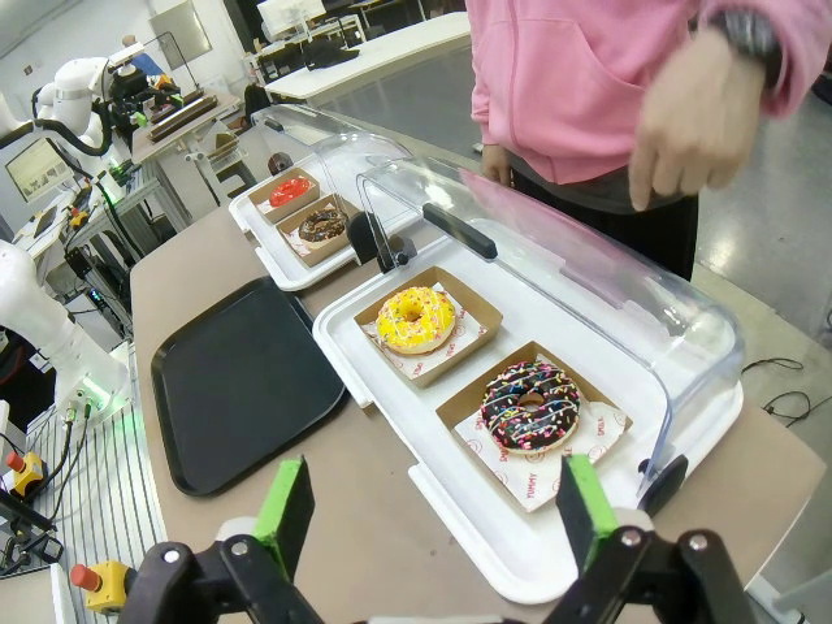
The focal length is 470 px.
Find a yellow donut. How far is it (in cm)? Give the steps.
Pixel: (417, 317)
Endpoints: (377, 321), (454, 321)
Span in pixels = 454 - 377 = 77 px
True span: about 9.1 cm
Distance = focal length * true span / span in pixels = 470 * 9.1 / 77 = 55.5 cm
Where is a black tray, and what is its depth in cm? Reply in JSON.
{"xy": [243, 380], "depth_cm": 61.1}
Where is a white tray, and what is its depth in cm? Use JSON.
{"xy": [521, 551], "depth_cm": 35.9}
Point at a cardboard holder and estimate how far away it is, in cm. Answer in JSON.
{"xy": [489, 317], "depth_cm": 53.6}
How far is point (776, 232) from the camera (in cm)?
159.4
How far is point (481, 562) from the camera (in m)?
0.345
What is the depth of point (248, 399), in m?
0.583
